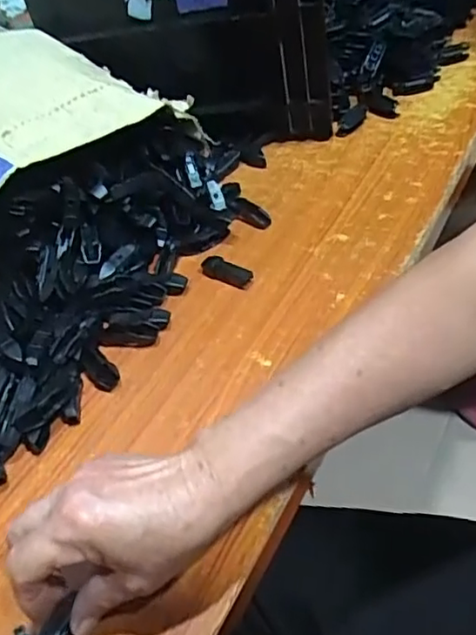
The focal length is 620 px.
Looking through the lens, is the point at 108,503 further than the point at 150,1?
No

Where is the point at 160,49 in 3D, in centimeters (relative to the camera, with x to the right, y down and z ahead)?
(-8.2, -28.5, 63.9)

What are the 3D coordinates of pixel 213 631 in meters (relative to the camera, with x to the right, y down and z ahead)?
(-0.014, 0.181, 0.372)

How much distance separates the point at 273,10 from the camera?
56.9 cm

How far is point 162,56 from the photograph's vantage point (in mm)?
645

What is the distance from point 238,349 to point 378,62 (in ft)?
1.420

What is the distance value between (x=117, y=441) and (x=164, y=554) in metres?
0.146

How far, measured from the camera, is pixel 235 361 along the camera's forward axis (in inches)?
19.73

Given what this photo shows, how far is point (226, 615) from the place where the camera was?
0.377 metres

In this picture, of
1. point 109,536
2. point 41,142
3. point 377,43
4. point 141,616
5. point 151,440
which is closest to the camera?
point 109,536

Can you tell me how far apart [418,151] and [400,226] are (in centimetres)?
11.7

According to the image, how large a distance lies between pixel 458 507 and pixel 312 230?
68.9 centimetres

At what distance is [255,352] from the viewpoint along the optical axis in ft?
1.661

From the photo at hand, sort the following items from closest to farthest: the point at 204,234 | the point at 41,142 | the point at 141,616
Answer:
the point at 141,616, the point at 41,142, the point at 204,234

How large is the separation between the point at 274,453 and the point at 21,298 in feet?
0.947

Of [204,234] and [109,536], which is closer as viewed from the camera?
[109,536]

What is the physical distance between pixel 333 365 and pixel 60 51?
17.47 inches

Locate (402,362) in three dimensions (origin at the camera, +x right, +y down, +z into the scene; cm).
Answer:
(9.2, 2.5, 35.2)

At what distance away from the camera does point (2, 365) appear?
1.612 ft

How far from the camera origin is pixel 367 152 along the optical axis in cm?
66.1

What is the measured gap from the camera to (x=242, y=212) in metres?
0.612

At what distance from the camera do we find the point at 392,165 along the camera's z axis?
63.7 centimetres

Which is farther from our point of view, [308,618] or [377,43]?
[377,43]
